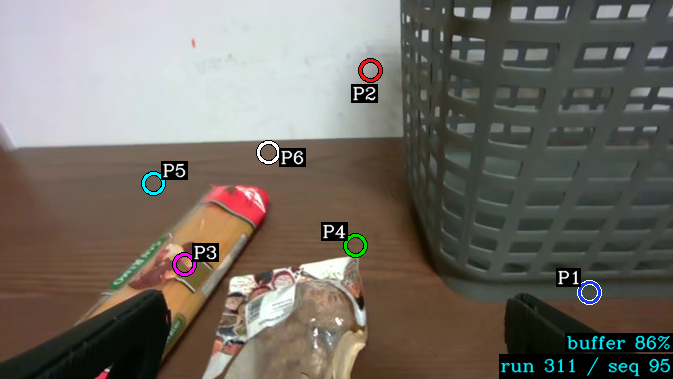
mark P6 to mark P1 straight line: 0.473 meters
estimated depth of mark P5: 0.496 meters
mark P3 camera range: 0.298 meters
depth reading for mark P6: 0.585 meters
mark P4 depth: 0.375 meters
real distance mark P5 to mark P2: 0.381 meters
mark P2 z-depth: 0.563 meters
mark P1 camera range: 0.298 meters
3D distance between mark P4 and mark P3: 0.171 meters
